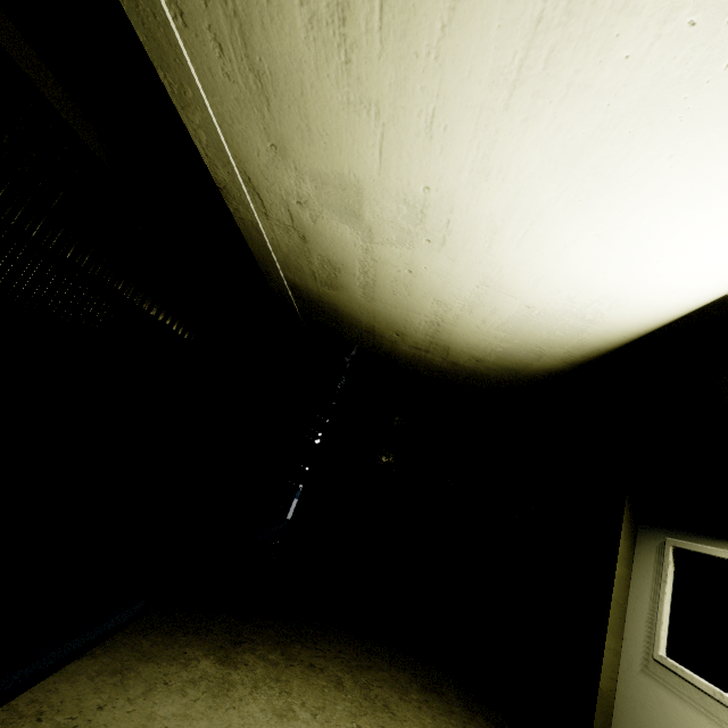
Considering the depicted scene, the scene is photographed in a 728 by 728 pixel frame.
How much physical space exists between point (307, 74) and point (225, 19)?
42 cm

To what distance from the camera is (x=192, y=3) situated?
1.72 m

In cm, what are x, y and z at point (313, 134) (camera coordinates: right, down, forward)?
(-30, -137, 218)

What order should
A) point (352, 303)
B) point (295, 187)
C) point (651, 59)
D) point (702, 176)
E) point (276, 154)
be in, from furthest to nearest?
point (352, 303)
point (295, 187)
point (276, 154)
point (702, 176)
point (651, 59)

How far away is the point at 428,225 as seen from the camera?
8.41ft

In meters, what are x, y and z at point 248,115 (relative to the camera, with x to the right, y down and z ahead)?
(-0.70, -1.51, 2.21)

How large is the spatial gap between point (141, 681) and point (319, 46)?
390 centimetres

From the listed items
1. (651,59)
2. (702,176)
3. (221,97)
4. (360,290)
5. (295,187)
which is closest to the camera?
(651,59)

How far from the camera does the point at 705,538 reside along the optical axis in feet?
7.73

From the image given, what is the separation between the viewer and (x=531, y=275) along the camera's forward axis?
2.68m

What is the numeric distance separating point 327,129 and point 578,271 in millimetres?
1855

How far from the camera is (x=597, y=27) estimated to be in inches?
51.3

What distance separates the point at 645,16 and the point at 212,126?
2.30m

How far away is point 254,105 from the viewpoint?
2127 mm

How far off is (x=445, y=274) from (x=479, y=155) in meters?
1.18

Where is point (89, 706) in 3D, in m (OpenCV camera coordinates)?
(-1.60, 1.99, 2.12)

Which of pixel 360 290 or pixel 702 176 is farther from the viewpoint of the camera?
pixel 360 290

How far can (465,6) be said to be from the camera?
1376 mm

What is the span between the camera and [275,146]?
2365mm

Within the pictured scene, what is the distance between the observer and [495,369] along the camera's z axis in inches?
179

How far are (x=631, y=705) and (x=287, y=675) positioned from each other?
2564 mm

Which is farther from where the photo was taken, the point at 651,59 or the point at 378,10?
the point at 378,10

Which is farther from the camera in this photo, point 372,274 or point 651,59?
point 372,274
